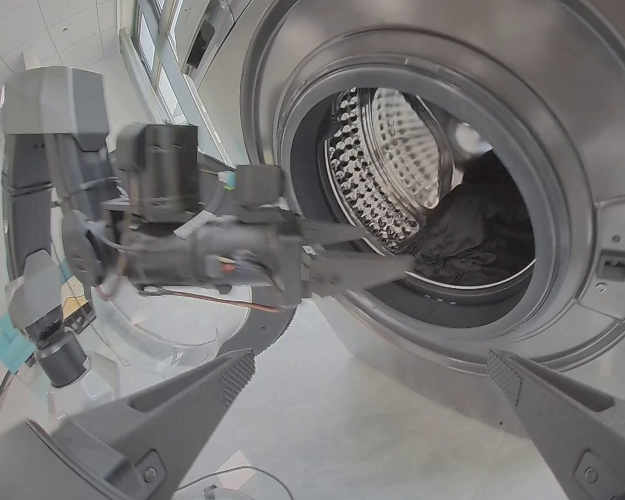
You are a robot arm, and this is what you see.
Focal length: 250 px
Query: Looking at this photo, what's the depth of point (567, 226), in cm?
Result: It's roughly 10.0 cm from the lens.
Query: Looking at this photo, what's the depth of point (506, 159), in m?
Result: The depth is 0.108 m.
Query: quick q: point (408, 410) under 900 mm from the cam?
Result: Yes
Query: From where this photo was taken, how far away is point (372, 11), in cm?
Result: I'd say 10.6 cm.
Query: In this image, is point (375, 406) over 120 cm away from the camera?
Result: No
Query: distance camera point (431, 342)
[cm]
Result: I'd estimate 31.5 cm.
